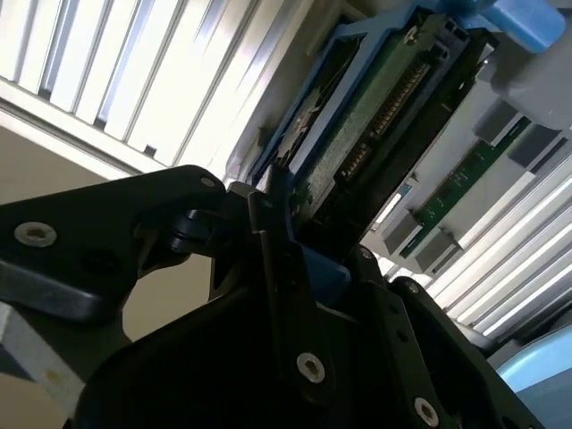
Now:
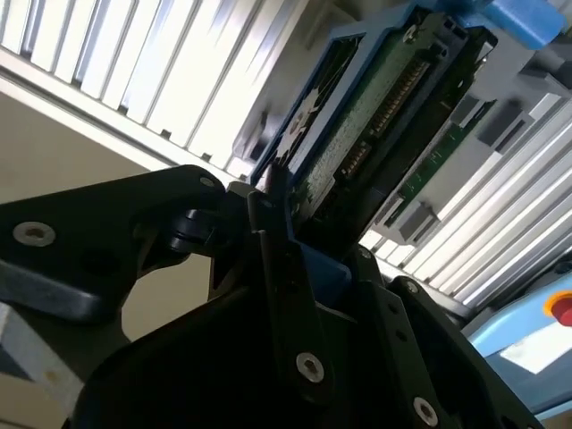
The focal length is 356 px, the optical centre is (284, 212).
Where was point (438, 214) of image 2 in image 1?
[459, 241]
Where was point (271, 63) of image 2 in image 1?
[272, 67]
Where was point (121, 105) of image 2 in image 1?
[97, 118]
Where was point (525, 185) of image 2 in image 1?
[558, 208]
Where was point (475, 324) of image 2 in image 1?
[500, 358]
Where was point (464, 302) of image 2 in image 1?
[484, 333]
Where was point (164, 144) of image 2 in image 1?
[148, 162]
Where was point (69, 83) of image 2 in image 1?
[36, 95]
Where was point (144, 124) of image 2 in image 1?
[124, 141]
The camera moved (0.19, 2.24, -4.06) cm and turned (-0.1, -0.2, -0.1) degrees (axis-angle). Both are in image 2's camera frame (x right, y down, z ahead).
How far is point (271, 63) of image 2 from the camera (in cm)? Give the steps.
In image 1: (272, 67)
Lens distortion: small
With the camera's turn undone = (272, 67) rotated by (0.1, 0.2, 0.1) degrees = (273, 66)
Parallax in y = 66 − 63 = 3 px, too small to triangulate
Depth ≈ 28.6 cm
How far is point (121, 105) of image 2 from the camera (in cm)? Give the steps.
In image 1: (97, 118)
Lens distortion: small
With the camera's turn undone = (97, 118) rotated by (0.1, 0.2, 0.1) degrees = (99, 117)
Parallax in x = 99 − 121 = -22 px
Pixels from centre = 99 − 284 = -185 px
Depth = (focal length × move right − pixels from centre × move ahead) ÷ parallax = (356 × 0.19 − (-185) × (-4.06)) ÷ (-22) = (67.64 − 751.1) ÷ (-22) = -683.46 ÷ (-22) = 31.1 cm
